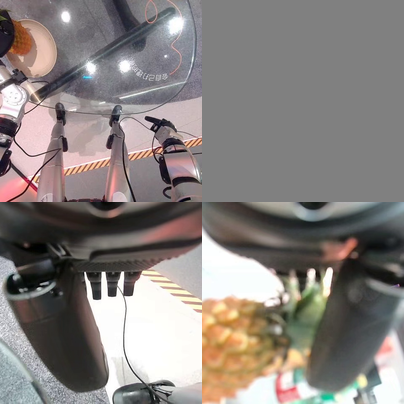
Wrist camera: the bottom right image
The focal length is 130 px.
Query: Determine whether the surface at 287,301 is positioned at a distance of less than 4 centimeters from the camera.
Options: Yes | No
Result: No
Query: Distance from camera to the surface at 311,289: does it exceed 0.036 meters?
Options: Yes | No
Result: Yes
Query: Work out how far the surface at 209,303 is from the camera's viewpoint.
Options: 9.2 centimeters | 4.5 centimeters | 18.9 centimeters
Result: 9.2 centimeters
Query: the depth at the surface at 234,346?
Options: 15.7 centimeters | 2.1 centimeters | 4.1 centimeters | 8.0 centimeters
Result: 8.0 centimeters
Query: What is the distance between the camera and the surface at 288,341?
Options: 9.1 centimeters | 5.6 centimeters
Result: 9.1 centimeters
